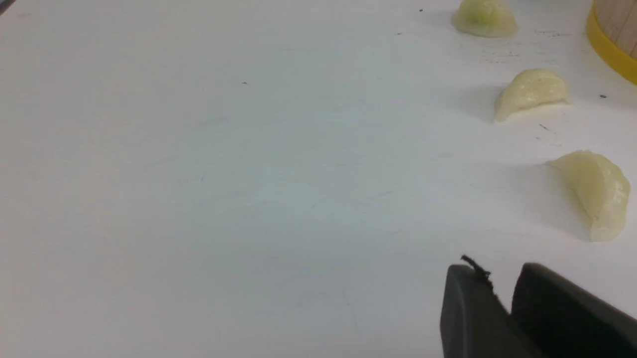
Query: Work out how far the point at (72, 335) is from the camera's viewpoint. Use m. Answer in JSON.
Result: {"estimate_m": 0.220}
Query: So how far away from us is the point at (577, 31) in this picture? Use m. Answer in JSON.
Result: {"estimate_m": 0.390}
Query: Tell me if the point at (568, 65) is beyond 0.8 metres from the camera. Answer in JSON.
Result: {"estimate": false}
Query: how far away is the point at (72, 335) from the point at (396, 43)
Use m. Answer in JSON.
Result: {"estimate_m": 0.322}
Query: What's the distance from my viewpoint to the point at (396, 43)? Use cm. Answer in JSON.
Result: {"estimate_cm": 39.2}
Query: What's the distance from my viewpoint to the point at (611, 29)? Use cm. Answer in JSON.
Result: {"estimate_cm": 34.9}
